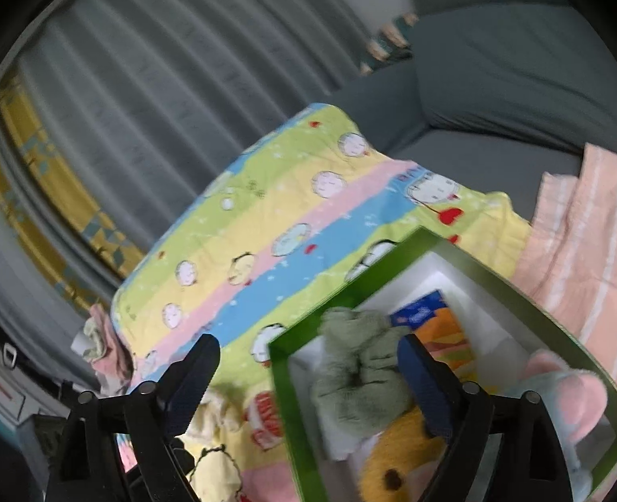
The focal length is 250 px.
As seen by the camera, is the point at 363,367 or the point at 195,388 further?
the point at 363,367

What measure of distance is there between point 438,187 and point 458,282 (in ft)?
0.756

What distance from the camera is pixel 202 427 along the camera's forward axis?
265 mm

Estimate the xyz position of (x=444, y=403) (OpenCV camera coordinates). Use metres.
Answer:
(0.044, 0.048, 0.059)

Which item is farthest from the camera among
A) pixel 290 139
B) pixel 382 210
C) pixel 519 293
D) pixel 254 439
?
pixel 290 139

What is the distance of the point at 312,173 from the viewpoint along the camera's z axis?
0.599 metres

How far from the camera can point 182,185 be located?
0.920 m

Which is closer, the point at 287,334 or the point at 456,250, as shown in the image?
the point at 456,250

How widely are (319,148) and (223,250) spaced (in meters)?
0.364

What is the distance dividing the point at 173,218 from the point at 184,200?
9.8 cm

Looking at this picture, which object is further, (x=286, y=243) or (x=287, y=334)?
(x=286, y=243)

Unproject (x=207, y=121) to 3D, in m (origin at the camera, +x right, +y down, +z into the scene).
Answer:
(-0.416, -0.544, 0.869)

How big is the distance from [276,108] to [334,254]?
2.688 feet

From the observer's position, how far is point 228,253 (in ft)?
2.082

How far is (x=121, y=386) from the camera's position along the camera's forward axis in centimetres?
58.3

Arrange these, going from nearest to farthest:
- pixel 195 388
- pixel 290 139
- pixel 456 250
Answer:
pixel 195 388 < pixel 456 250 < pixel 290 139

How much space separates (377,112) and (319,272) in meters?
0.508

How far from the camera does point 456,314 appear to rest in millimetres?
209

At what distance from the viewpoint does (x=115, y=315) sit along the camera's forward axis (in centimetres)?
64.6

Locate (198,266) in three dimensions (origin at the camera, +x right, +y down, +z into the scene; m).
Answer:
(-0.300, 0.038, 0.631)

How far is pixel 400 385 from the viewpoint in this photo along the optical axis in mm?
135

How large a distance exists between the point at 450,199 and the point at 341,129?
1.197ft

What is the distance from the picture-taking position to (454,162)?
426 mm
